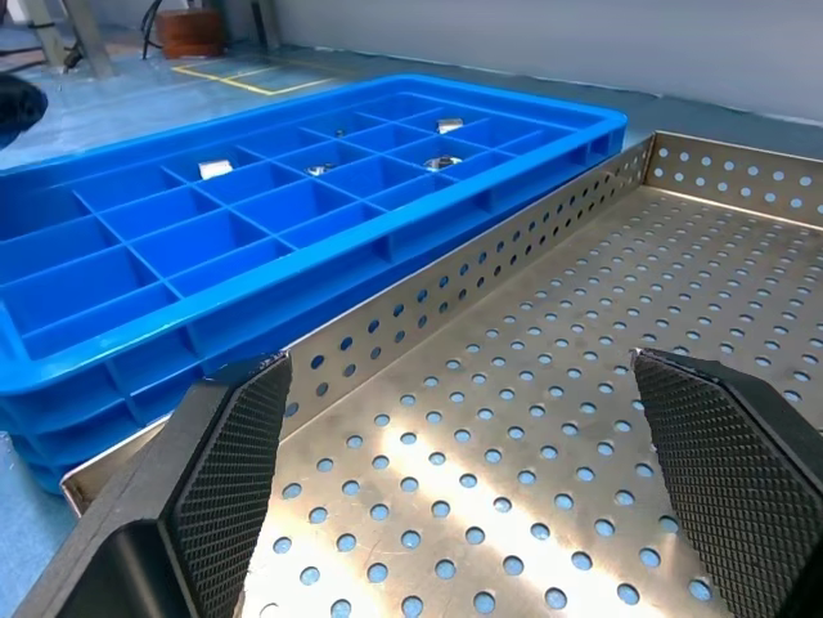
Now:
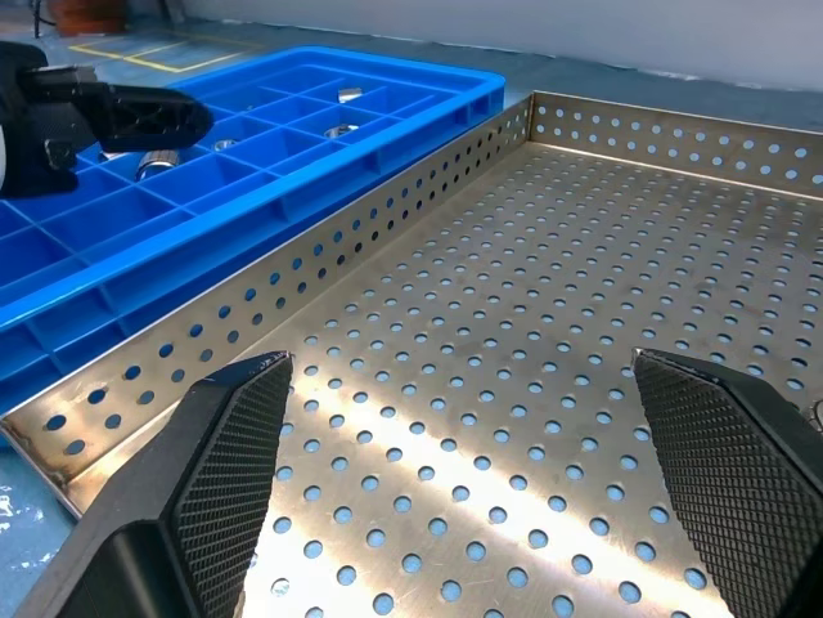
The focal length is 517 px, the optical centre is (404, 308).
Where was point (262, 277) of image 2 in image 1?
[361, 324]
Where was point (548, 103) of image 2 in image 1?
[671, 145]
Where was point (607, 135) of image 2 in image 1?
[741, 185]
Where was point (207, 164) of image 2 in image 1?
[302, 189]
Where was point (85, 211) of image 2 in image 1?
[176, 233]
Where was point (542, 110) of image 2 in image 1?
[663, 152]
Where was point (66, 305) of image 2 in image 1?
[150, 344]
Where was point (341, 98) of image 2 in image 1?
[441, 128]
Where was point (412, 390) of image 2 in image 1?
[528, 478]
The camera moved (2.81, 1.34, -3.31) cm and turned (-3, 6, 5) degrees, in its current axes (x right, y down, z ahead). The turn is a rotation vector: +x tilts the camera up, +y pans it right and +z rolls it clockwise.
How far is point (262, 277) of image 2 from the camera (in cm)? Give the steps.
Same point in image 1: (361, 324)
Lens distortion: small
With the camera's turn undone = (361, 324) rotated by (3, -6, -5) degrees = (306, 303)
Parallax in x = 306 - 262 = 44 px
Pixels from centre = 306 - 404 = -98 px
Depth = (focal length * move right - pixels from centre * move ahead) / parallax = (517 * 2.81 - (-98) * (-3.31)) / 44 = (1452.77 - 324.38) / 44 = 1128.39 / 44 = 25.6 cm
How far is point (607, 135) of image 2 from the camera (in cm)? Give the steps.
Same point in image 1: (741, 185)
Lens distortion: small
With the camera's turn undone = (741, 185) rotated by (3, -6, -5) degrees = (661, 139)
Parallax in x = 661 - 607 = 54 px
Pixels from centre = 661 - 404 = 257 px
Depth = (focal length * move right - pixels from centre * move ahead) / parallax = (517 * 2.81 - 257 * (-3.31)) / 54 = (1452.77 - (-850.67)) / 54 = 2303.44 / 54 = 42.7 cm
